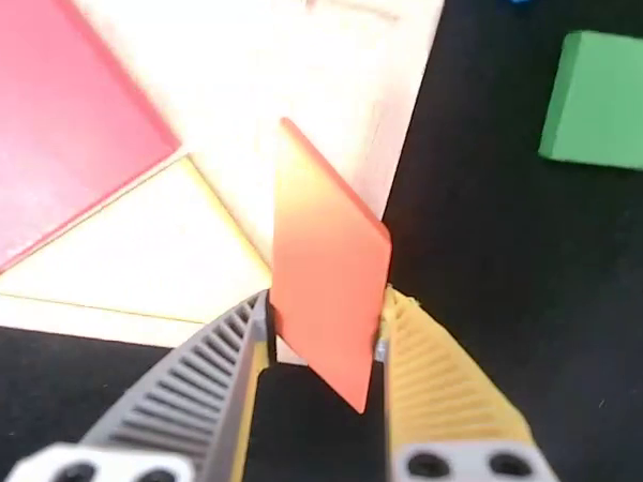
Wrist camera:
How far away from the viewer does the tray at (304, 68) sit?
0.137 metres
Find the distance between pixel (309, 123) and the tray at (304, 68).
0.016 metres
pixel (309, 123) or pixel (315, 477) nearer to camera
Pixel (309, 123)
Guess how far pixel (616, 354) is from the lens.
0.186 metres
How far does pixel (101, 317) lie from the point of view of this shot?
0.152 metres
